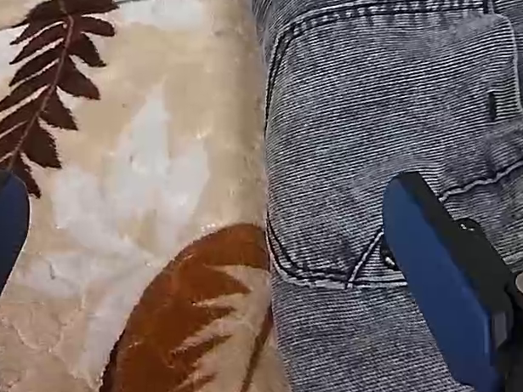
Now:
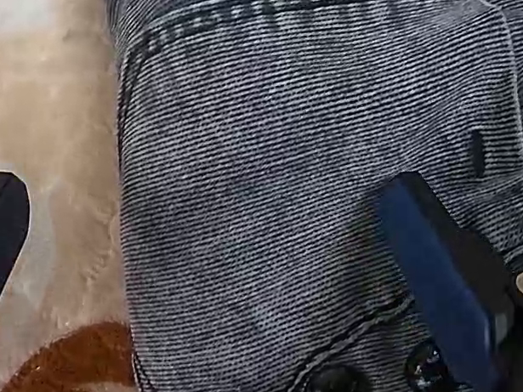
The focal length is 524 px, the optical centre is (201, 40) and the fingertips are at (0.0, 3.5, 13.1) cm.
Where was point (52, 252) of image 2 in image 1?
[205, 176]
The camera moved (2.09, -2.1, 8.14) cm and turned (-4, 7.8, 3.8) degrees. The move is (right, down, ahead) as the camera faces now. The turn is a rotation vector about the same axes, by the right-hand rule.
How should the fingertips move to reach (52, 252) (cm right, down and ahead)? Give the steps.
Same point in image 1: (205, 176)
Lens distortion: too large to triangulate
Depth ≈ 14.9 cm
Right of the camera ≈ -4.7 cm
Down from the camera ≈ 6.6 cm
From the fingertips = (right, down, depth) − fingertips = (-4.7, 6.6, 14.9) − (0.0, 3.5, 13.1) = (-4.7, 3.1, 1.8) cm
Is that point where the fingertips would close? no
